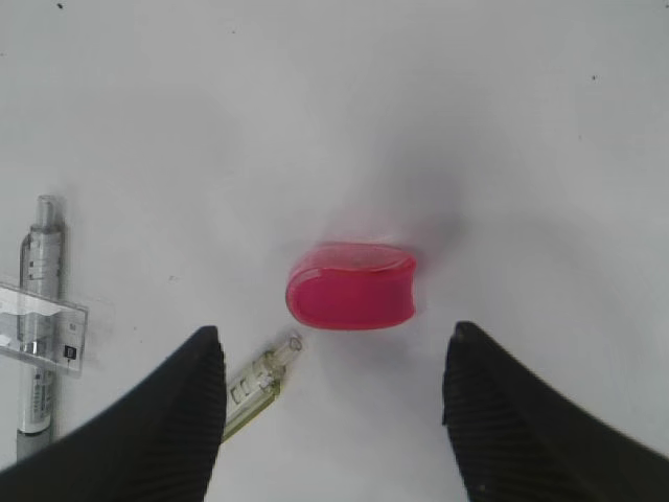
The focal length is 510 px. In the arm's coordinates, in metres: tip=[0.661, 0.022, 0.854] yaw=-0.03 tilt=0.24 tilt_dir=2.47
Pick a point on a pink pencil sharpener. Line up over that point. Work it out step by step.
Pink pencil sharpener: at (352, 286)
Spot straight below the gripper: (349, 290)
Offset right in the image: about 0.001 m
Offset up in the image: about 0.002 m
Image right, in the arm's axes = (cos(yaw), sin(yaw)) = (cos(-0.03), sin(-0.03)) = (1.000, -0.030)
Image up, in the arm's axes = (-sin(yaw), cos(yaw)) = (0.030, 1.000)
Move = offset right * image right + offset up * image up = 0.001 * (1.000, -0.030) + 0.002 * (0.030, 1.000) = (0.001, 0.002) m
New position = tip + move = (0.661, 0.022) + (0.001, 0.002) = (0.662, 0.024) m
Distance to move = sqrt(0.001^2 + 0.002^2) = 0.002 m
Lined up before moving (within 0.02 m)? 0.002 < 0.02, so yes
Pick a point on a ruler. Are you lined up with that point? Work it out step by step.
Ruler: at (42, 325)
Spot straight below the gripper: (349, 290)
Offset right in the image: about -0.119 m
Offset up in the image: about -0.031 m
Image right, in the arm's axes = (cos(yaw), sin(yaw)) = (cos(-0.03), sin(-0.03)) = (1.000, -0.030)
Image up, in the arm's axes = (-sin(yaw), cos(yaw)) = (0.030, 1.000)
Move = offset right * image right + offset up * image up = -0.119 * (1.000, -0.030) + (-0.031) * (0.030, 1.000) = (-0.120, -0.027) m
New position = tip + move = (0.661, 0.022) + (-0.120, -0.027) = (0.541, -0.005) m
Distance to move = sqrt((-0.120)^2 + (-0.027)^2) = 0.123 m
Lined up (within 0.02 m)? 0.123 >= 0.02, so no
